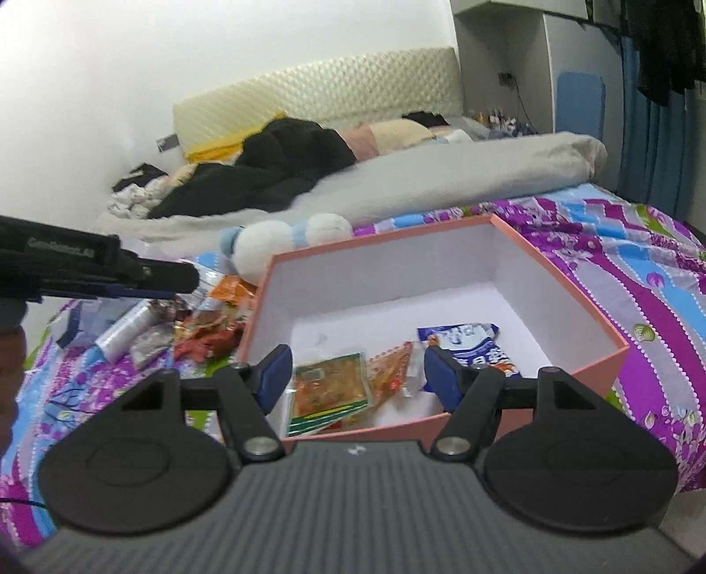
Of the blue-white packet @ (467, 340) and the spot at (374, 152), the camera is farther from the spot at (374, 152).
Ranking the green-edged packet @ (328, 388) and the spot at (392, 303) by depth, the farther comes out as the spot at (392, 303).
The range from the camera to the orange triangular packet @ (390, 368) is 35.7 cm.
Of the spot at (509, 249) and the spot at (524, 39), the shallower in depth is the spot at (509, 249).
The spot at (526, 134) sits 165.7 cm from the camera.
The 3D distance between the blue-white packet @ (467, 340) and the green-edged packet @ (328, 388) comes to 17.4 cm.
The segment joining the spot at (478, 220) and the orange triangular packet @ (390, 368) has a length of 25.7 cm.
